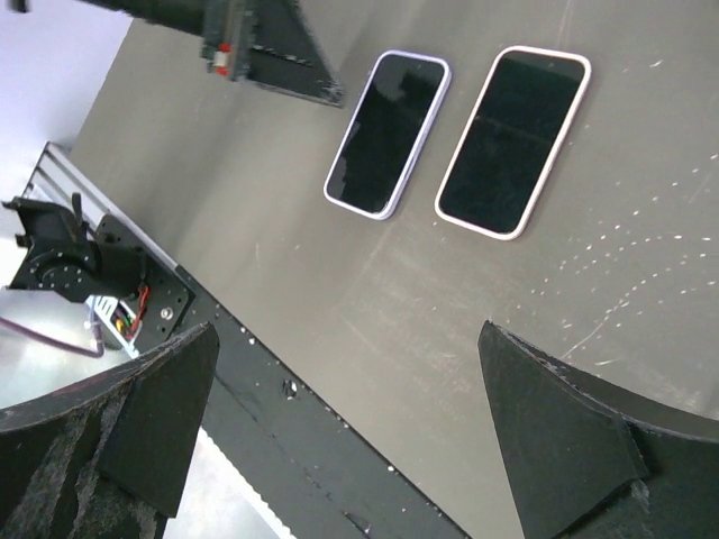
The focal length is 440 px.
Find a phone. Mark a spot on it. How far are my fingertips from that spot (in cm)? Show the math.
Where the fingertips would meet: at (348, 333), depth: about 14.9 cm
Phone: at (535, 87), depth: about 34.6 cm
Ahead = object depth - fingertip depth = 34.6 - 14.9 = 19.7 cm
Right of the fingertips: about 14.3 cm
Down from the fingertips: about -16.8 cm
Straight-line distance = sqrt(ahead^2 + right^2 + down^2) = sqrt(19.7^2 + 14.3^2 + (-16.8)^2) = 29.6 cm
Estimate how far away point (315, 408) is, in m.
0.412
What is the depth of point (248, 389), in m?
0.446
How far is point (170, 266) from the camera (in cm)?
52.2
